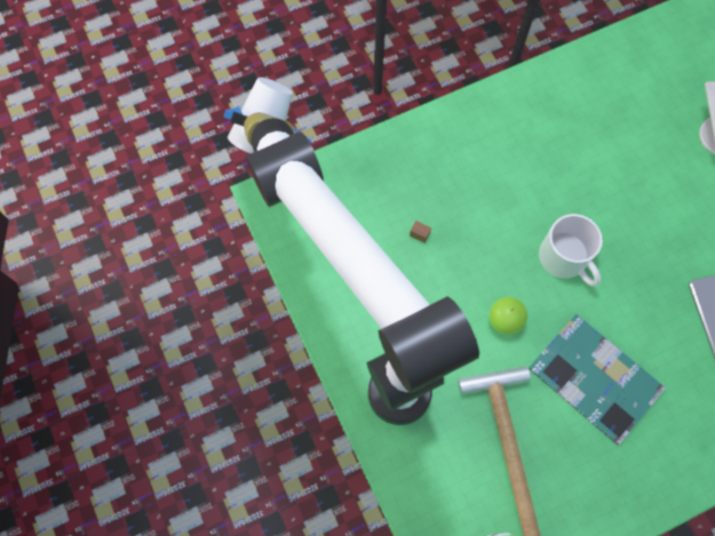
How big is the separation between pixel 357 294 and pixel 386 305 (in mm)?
55

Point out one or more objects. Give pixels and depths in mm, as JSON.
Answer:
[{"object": "hammer", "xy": [509, 442], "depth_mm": 1136}, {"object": "book", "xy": [597, 378], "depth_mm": 1187}]

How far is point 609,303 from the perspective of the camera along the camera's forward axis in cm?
123.9

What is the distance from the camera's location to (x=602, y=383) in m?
1.18

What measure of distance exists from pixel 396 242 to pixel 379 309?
0.46m

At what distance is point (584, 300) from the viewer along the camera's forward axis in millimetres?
1242

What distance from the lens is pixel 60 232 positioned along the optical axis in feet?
6.97

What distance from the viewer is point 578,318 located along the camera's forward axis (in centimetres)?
122.1

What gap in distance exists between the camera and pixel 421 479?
114.3cm

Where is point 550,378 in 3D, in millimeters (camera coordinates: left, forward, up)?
(-307, 1187, -176)

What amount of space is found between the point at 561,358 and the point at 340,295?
371mm

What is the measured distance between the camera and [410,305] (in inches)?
31.75

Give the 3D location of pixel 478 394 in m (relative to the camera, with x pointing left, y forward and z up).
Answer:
(-0.193, 1.187, -0.202)

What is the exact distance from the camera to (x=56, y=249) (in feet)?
6.91

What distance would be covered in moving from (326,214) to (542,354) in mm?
483
